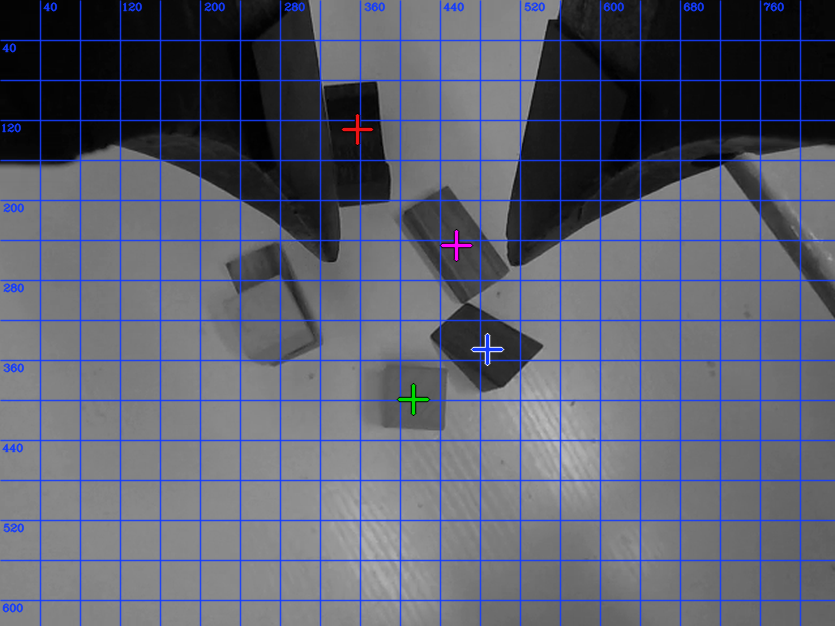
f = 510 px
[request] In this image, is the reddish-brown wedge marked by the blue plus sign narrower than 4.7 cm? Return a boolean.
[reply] true
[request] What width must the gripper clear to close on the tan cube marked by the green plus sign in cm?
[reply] 3.1 cm
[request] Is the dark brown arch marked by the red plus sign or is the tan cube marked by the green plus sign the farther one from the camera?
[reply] The dark brown arch is deeper.
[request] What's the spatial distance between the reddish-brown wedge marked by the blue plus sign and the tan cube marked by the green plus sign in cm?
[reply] roughly 4.6 cm
